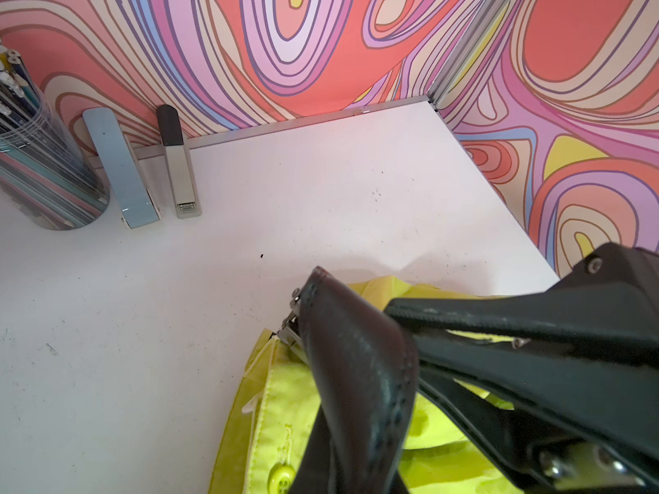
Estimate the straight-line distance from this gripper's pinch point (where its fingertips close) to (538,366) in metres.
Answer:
0.06

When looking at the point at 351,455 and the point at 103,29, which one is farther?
the point at 103,29

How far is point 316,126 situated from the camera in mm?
574

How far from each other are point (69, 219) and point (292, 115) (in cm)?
39.3

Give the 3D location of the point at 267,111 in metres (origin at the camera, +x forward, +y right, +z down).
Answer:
(0.533, -0.116, -0.244)

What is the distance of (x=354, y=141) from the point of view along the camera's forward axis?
1.925 ft

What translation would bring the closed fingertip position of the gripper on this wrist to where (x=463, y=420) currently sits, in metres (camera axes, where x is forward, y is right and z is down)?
(0.003, 0.044, 0.010)

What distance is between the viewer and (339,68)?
21.17 inches

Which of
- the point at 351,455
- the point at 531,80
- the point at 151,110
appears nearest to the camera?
the point at 351,455

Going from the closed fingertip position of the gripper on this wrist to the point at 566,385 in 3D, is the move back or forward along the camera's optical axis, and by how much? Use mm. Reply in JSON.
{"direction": "back", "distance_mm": 25}

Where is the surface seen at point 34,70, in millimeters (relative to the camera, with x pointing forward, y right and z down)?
(322, -327, -184)

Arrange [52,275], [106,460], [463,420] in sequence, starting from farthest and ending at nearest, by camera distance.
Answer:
[52,275] → [106,460] → [463,420]

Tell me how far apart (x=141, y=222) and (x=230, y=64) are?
0.26 metres

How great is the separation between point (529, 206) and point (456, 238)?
25.6 centimetres

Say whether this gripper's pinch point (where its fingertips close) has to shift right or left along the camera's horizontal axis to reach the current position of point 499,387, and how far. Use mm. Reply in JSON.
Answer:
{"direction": "right", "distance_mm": 45}

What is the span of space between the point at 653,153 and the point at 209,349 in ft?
2.54

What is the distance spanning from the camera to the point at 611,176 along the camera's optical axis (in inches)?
19.91

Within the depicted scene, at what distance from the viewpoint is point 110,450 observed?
300 millimetres

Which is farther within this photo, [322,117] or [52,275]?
[322,117]

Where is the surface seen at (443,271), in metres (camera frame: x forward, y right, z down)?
(0.517, 0.220, 0.044)

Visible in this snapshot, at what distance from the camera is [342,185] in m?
0.53

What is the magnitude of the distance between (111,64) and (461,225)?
0.62m

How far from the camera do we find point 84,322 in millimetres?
337

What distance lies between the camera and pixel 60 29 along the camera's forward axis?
0.31 m

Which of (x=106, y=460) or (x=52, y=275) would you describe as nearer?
(x=106, y=460)

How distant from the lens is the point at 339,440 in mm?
65

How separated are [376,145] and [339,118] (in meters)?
0.10
